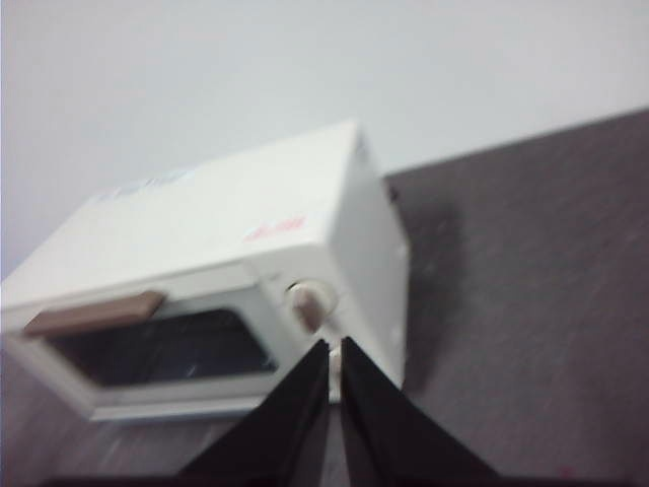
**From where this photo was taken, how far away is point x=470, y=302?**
~19.1 in

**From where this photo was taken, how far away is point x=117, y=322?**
~13.4 in

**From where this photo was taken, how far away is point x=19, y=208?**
~37.7 in

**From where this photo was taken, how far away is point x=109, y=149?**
~33.0 in

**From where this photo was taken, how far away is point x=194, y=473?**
~2.6 in

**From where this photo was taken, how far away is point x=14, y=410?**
~24.6 in

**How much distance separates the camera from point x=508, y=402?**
~15.1 in

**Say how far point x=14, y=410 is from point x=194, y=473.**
~28.5 in

